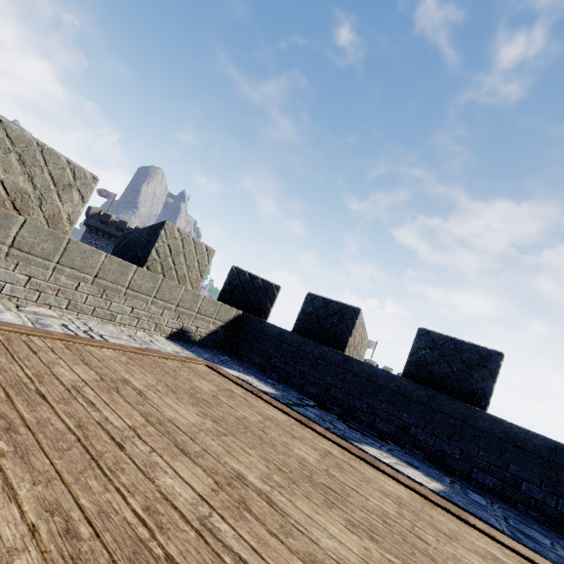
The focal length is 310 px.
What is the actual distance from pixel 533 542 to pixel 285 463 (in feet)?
9.04

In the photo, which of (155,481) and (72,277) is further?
(72,277)

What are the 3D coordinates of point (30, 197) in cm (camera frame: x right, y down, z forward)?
(-327, -108, 425)

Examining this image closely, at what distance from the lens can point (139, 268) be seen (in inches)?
209

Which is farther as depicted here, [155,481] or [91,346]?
[91,346]

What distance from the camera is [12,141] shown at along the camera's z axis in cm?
400

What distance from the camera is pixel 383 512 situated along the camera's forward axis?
2292 mm

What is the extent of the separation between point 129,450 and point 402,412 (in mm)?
4465

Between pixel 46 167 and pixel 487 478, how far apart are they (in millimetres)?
7363

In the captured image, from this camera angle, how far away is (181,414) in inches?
104

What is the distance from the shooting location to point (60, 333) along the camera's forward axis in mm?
3428

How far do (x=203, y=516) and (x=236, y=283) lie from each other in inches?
254

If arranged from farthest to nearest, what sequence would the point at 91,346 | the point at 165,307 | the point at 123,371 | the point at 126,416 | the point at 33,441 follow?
the point at 165,307, the point at 91,346, the point at 123,371, the point at 126,416, the point at 33,441

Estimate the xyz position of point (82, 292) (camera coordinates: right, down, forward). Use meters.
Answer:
(-2.93, 0.17, 4.72)

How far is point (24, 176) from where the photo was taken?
416 centimetres

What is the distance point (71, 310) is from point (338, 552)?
15.3ft

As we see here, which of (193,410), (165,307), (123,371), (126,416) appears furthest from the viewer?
(165,307)

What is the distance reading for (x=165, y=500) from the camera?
59.3 inches

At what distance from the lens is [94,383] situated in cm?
255

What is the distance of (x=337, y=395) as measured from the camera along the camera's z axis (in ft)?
18.6

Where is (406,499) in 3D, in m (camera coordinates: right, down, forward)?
(1.14, 1.99, 2.75)

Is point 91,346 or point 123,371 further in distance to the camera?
point 91,346

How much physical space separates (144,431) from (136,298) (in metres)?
3.69
